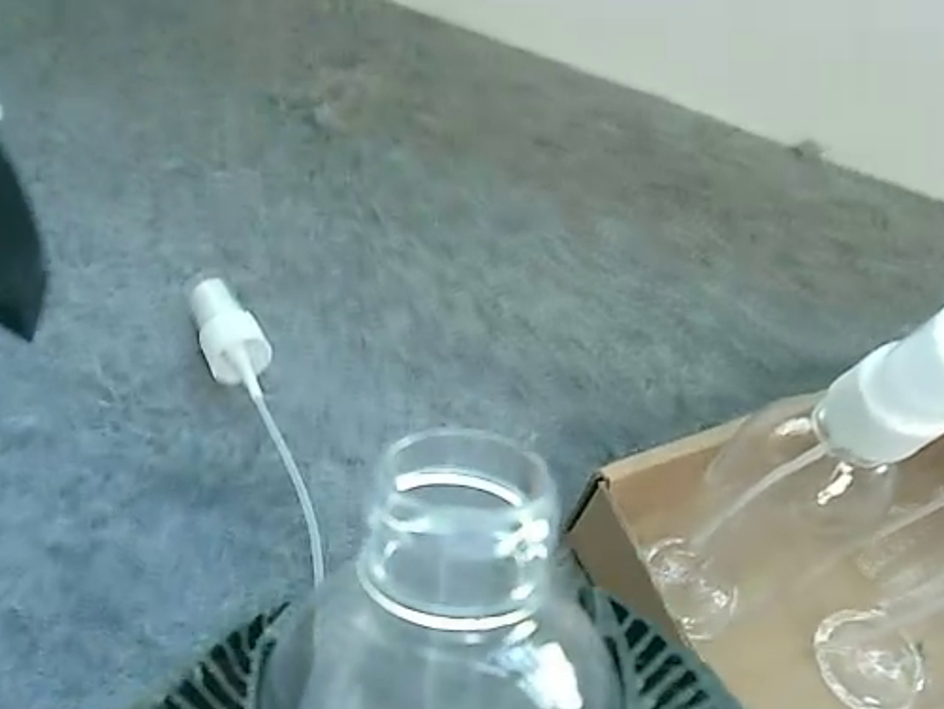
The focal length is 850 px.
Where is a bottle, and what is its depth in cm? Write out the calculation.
Pixel: (803, 478)
Edges: (798, 402), (878, 523)
Apparent size = sqrt((878 - 798)^2 + (523 - 402)^2) = 145 px
Physical size ≈ 3.8 cm
Distance = focal length * physical size / apparent size = 850 * 3.8 / 145 = 22.3 cm
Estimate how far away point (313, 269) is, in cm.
35.2
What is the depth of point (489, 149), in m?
0.40
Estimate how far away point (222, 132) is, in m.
0.39
